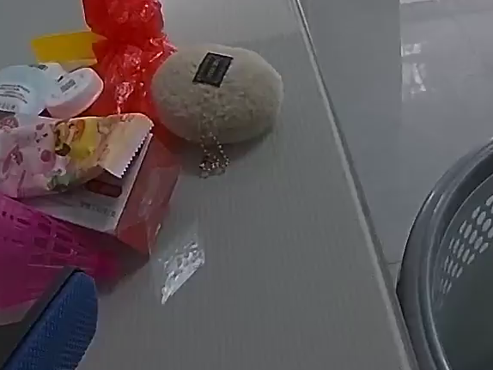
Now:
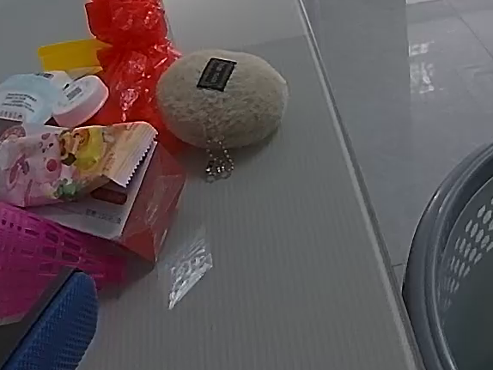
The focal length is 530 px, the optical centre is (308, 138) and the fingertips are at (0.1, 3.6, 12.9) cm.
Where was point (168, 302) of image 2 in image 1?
[161, 297]
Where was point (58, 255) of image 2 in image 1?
[50, 246]
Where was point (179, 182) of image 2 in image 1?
[173, 176]
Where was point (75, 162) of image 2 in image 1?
[69, 153]
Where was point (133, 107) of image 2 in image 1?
[128, 101]
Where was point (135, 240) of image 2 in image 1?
[129, 233]
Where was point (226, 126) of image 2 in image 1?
[221, 121]
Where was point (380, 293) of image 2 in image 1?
[374, 292]
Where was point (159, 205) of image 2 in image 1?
[153, 198]
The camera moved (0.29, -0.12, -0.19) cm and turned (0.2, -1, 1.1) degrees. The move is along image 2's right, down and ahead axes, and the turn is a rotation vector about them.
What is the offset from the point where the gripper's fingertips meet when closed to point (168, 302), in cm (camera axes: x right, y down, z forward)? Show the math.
In image 1: (161, 297)
Lens distortion: too large to triangulate
Depth by eye ≈ 23.4 cm
Right of the camera ≈ -6.6 cm
Down from the camera ≈ 7.7 cm
From the fingertips = (right, down, depth) - fingertips = (-6.6, 7.7, 23.4) - (0.1, 3.6, 12.9) = (-6.7, 4.1, 10.5) cm
Would closing now pinch that exact spot? no
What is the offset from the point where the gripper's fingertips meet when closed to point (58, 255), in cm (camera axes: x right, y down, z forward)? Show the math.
In image 1: (50, 246)
Lens distortion: too large to triangulate
Depth by eye ≈ 21.5 cm
Right of the camera ≈ -11.2 cm
Down from the camera ≈ 5.3 cm
From the fingertips = (right, down, depth) - fingertips = (-11.2, 5.3, 21.5) - (0.1, 3.6, 12.9) = (-11.3, 1.7, 8.6) cm
Would closing now pinch that exact spot? no
